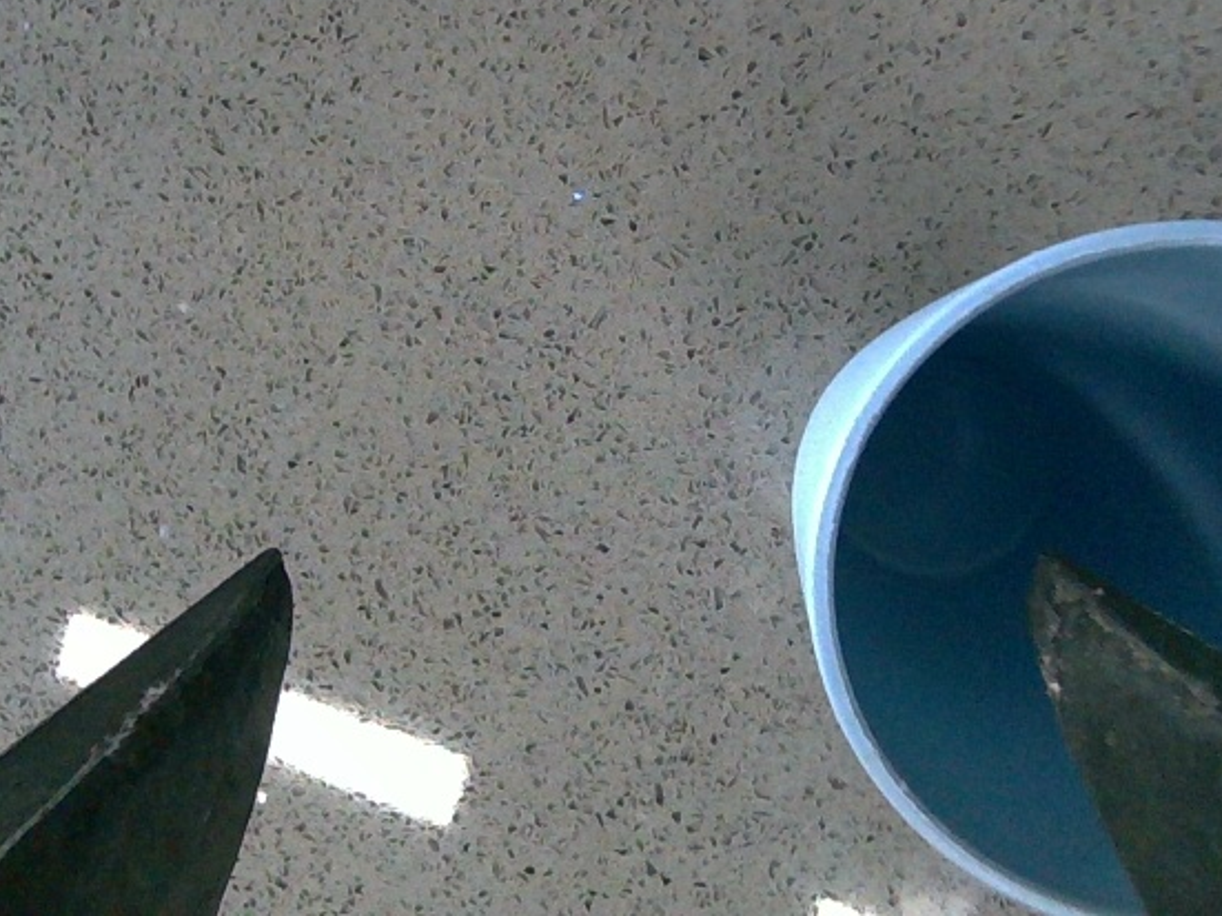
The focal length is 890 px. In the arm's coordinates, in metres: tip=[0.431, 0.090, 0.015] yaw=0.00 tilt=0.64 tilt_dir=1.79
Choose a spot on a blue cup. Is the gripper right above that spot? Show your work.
Blue cup: pixel (1076, 406)
Going straight down, the gripper lands at: (669, 534)
Offset right in the image: about 0.086 m
Offset up in the image: about 0.029 m
Image right, in the arm's axes = (cos(yaw), sin(yaw)) = (cos(0.00), sin(0.00)) = (1.000, 0.000)
Image up, in the arm's axes = (-sin(yaw), cos(yaw)) = (0.000, 1.000)
Move = offset right * image right + offset up * image up = 0.086 * (1.000, 0.000) + 0.029 * (0.000, 1.000) = (0.086, 0.029) m
New position = tip + move = (0.431, 0.090) + (0.086, 0.029) = (0.517, 0.119) m
Length of the move = sqrt(0.086^2 + 0.029^2) = 0.091 m
Lined up (within 0.02 m)? 0.091 >= 0.02, so no
